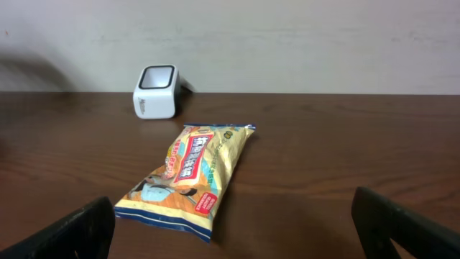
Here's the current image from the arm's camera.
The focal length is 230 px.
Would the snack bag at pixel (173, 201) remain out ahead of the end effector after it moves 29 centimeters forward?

No

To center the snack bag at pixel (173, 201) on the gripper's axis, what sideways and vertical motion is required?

6.0 centimeters left / 10.6 centimeters down

